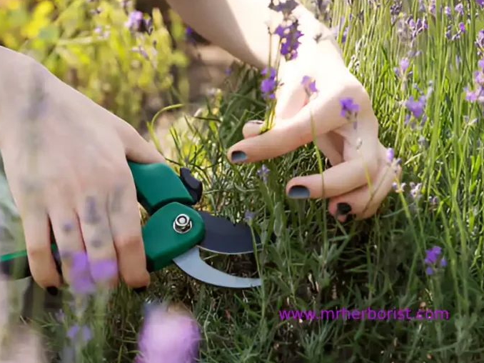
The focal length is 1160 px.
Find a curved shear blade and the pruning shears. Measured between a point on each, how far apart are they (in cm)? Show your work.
Curved shear blade: at (210, 272), depth: about 78.6 cm
Pruning shears: at (166, 231), depth: about 76.9 cm
Gap across the image: about 4.2 cm
Depth gap = 78.6 - 76.9 = 1.7 cm
Straight-line distance = sqrt(gap across the image^2 + depth gap^2) = sqrt(4.2^2 + 1.7^2) = 4.5 cm
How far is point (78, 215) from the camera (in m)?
0.74
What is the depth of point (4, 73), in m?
0.77
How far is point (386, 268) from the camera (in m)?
0.80
